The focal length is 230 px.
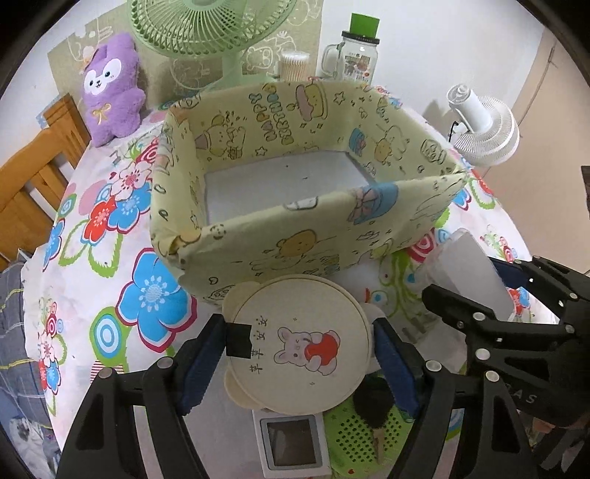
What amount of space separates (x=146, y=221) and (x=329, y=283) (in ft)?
0.663

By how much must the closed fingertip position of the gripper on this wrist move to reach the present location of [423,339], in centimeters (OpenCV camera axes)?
(9.5, 2.8, 1.4)

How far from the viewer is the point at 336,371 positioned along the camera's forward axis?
100mm

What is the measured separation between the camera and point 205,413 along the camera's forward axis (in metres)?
0.129

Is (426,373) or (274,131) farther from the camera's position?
(274,131)

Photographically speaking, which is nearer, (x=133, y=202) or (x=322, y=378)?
(x=322, y=378)

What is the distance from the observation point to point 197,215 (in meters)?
0.148

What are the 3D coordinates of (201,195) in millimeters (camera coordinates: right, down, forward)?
(-86, -56, 183)

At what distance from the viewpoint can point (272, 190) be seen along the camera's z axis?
0.212 metres

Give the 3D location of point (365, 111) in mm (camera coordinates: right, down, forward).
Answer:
(70, -151, 191)

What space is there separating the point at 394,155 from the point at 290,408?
210mm

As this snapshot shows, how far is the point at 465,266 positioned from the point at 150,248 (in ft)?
0.872

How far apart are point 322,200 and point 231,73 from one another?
0.365 meters

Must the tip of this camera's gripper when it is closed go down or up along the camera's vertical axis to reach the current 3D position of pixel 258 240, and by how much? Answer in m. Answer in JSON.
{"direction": "up", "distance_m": 0.042}

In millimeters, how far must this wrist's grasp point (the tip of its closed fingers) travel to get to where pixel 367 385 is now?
74

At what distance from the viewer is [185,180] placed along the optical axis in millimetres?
133

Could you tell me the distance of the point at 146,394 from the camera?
50mm

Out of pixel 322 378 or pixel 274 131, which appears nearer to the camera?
pixel 322 378

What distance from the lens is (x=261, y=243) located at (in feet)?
0.309

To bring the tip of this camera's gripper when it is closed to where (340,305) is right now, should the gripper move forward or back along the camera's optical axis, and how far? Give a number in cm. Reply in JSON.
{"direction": "back", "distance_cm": 1.9}

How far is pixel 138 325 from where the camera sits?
15.2cm

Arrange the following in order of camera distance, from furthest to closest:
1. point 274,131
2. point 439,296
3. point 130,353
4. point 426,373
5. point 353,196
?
point 274,131
point 130,353
point 439,296
point 353,196
point 426,373

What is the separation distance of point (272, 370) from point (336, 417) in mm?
75

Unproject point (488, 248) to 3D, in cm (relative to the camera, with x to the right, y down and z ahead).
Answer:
(24.4, -1.2, 21.3)

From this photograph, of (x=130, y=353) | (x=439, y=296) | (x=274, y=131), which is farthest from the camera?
(x=274, y=131)

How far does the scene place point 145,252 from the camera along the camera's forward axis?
0.602 feet

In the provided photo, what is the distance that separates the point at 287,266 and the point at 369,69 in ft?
1.403
